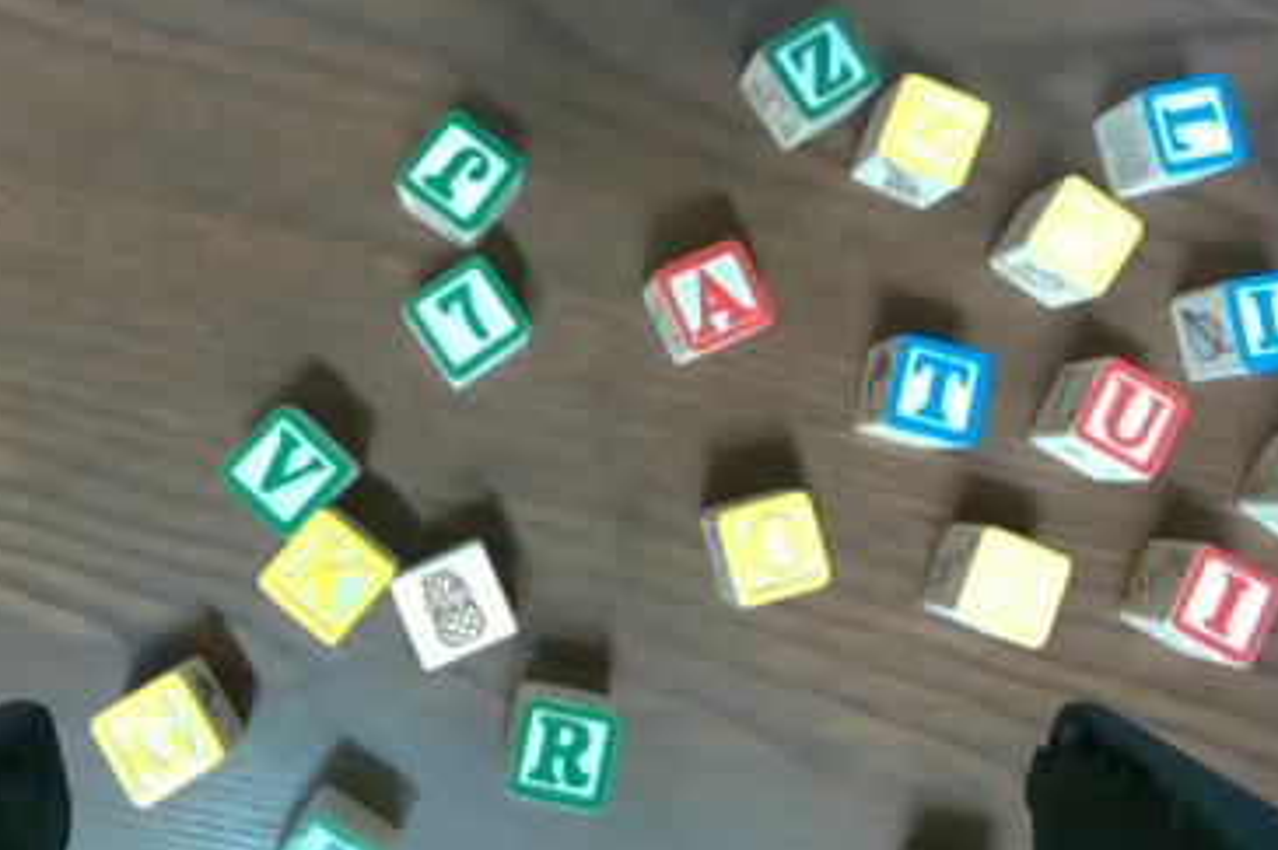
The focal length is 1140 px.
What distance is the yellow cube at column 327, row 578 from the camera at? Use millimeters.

Its depth is about 342 millimeters.

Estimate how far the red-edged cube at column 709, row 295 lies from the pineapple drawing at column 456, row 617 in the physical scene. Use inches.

Somewhere around 5.0 inches.

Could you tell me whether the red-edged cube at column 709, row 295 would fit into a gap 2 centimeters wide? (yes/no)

no

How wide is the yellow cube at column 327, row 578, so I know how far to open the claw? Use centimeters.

2.9 centimeters or so.

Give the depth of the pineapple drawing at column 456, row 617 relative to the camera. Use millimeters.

Its depth is about 343 millimeters.

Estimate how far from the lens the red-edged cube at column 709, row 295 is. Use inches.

Estimated at 14.1 inches.

